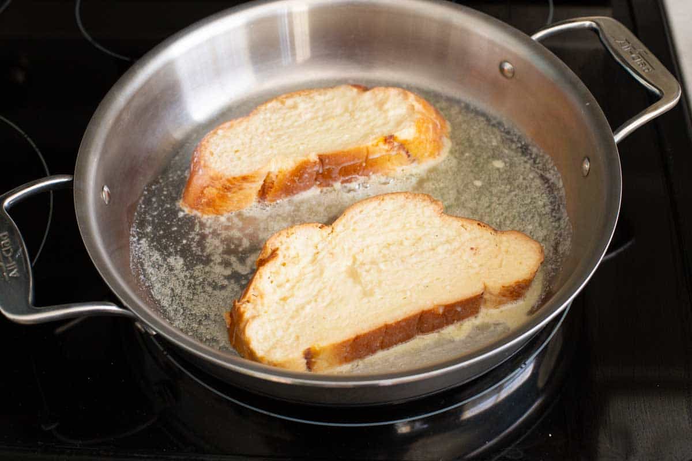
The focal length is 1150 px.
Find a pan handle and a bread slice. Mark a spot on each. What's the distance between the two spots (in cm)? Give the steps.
Pan handle: pixel (629, 61), depth ≈ 64.4 cm
Bread slice: pixel (375, 280), depth ≈ 60.0 cm
Difference across the image ≈ 18.8 cm
Depth difference = 64.4 - 60.0 = 4.4 cm
Straight-line distance = √(difference across the image² + depth difference²) = √(18.8² + 4.4²) = 19.3 cm
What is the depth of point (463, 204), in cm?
65.4
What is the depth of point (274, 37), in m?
0.728
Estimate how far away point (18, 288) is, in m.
0.549
